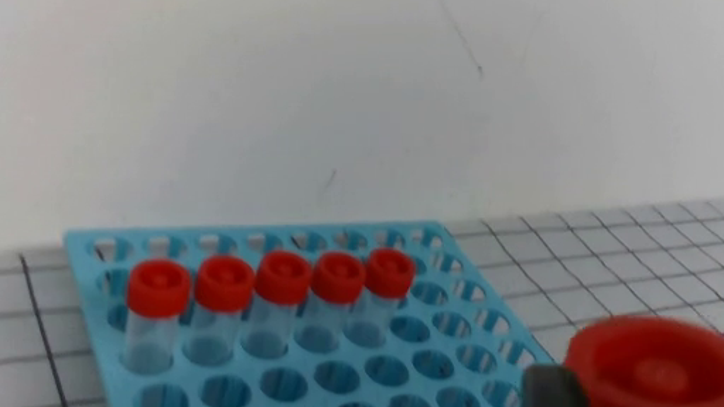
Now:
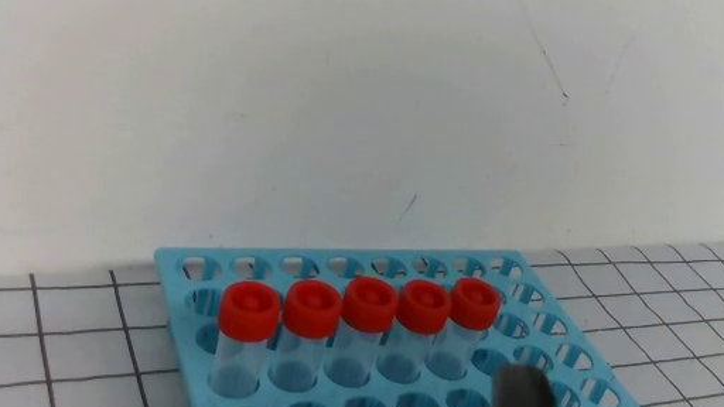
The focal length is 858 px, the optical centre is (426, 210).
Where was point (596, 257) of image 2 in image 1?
[517, 226]
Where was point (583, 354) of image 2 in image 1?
[501, 317]
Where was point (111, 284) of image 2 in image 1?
[21, 269]
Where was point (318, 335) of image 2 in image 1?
[231, 309]
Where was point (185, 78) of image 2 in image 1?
[87, 55]
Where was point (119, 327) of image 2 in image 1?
[30, 310]
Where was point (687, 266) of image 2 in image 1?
[607, 231]
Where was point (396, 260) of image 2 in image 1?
[317, 235]
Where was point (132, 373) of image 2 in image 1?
[44, 356]
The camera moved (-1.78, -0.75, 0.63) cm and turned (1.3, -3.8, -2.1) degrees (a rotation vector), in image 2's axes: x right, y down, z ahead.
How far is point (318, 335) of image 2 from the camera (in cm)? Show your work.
In image 1: (231, 309)
Lens distortion: small
With the camera's turn undone = (231, 309) rotated by (-1.3, 3.8, 2.1) degrees = (286, 321)
Disparity in x = 286 - 318 = -32 px
Pixels from centre = 286 - 426 = -140 px
Depth = (focal length * move right - pixels from centre * move ahead) / disparity = (858 * (-1.78) - (-140) * 0.63) / (-32) = (-1527.24 - (-88.2)) / (-32) = -1439.04 / (-32) = 45.0 cm
